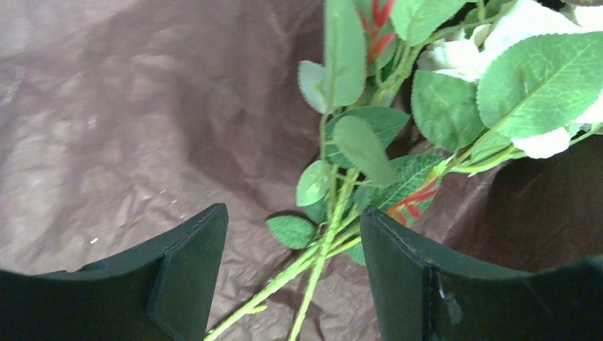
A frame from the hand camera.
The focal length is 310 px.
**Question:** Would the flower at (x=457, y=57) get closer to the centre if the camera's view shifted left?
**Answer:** No

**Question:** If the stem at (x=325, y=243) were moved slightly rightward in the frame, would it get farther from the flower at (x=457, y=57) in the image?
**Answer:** No

